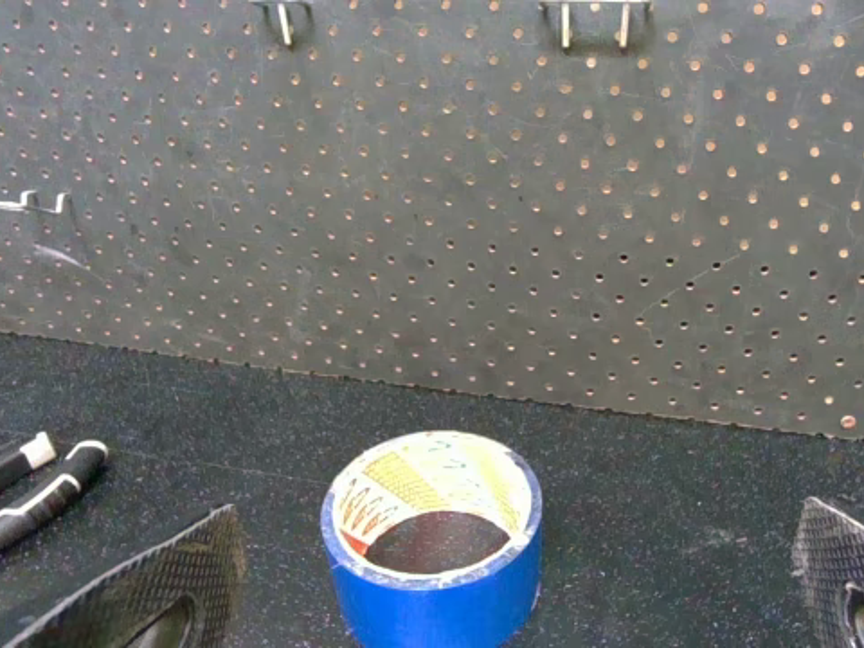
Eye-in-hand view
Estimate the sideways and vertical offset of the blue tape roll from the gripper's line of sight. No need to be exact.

23 millimetres left, 127 millimetres down

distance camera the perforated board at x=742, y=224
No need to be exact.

317 millimetres

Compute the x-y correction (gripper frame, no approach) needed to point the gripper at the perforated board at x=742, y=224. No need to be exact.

115 millimetres right, 26 millimetres down

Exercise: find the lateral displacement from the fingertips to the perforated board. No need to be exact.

115 millimetres right

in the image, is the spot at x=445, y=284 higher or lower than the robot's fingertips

higher

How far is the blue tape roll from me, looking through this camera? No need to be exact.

225 millimetres

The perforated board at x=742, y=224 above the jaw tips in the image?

yes

